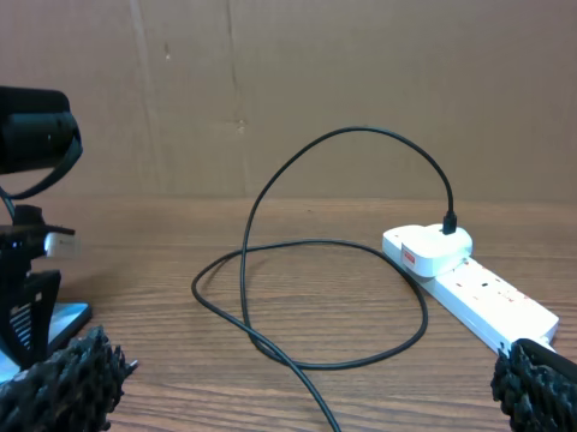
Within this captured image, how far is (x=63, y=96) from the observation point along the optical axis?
0.34 meters

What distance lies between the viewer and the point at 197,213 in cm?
61.6

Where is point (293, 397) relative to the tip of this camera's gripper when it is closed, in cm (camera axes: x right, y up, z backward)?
(-0.3, -10.4, -20.2)

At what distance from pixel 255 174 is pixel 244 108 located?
0.11m

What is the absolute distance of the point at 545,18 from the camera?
478mm

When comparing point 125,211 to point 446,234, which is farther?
point 125,211

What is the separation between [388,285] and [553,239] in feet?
0.80

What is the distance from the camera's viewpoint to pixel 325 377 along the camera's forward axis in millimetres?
312

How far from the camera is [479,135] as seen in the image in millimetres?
556

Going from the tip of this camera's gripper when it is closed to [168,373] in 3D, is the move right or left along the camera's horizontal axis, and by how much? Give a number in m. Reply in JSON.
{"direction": "left", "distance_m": 0.105}

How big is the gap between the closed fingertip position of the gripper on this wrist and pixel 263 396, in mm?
233

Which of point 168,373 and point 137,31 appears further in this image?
point 137,31

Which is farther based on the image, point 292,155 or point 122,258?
point 292,155

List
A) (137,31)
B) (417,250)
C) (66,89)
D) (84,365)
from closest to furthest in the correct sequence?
(84,365), (417,250), (137,31), (66,89)

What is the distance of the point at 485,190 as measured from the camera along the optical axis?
59.0 centimetres

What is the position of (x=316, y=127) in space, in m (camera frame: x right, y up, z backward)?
(0.044, 0.134, -0.592)

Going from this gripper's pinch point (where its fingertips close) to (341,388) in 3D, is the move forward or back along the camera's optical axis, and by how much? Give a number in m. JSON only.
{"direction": "forward", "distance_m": 0.206}

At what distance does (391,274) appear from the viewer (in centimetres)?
43.3

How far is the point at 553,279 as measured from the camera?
0.40 metres

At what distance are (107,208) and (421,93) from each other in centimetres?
52.0

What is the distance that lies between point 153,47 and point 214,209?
253 millimetres

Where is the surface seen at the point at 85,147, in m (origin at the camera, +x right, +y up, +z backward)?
(-0.333, 0.114, -0.669)

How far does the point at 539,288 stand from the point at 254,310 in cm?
29.7

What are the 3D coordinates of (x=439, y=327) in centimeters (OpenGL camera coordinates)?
(14.0, -10.3, -35.2)

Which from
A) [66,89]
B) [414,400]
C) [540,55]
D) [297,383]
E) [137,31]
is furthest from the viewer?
[66,89]

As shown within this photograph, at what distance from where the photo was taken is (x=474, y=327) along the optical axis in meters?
0.34

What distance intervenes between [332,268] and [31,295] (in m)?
0.28
